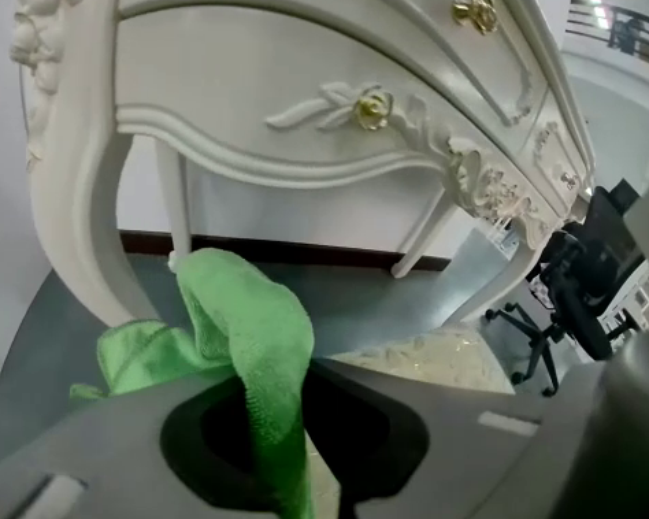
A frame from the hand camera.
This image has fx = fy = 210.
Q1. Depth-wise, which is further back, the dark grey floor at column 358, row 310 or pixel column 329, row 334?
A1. The dark grey floor at column 358, row 310

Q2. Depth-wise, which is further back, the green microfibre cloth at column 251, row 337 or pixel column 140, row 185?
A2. Pixel column 140, row 185

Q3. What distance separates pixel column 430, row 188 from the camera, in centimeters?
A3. Roughly 79.5 centimeters

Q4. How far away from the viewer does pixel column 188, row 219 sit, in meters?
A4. Roughly 0.496 meters

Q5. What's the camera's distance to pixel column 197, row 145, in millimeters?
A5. Roughly 96 millimeters

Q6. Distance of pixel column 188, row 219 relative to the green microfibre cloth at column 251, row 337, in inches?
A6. Roughly 22.1 inches

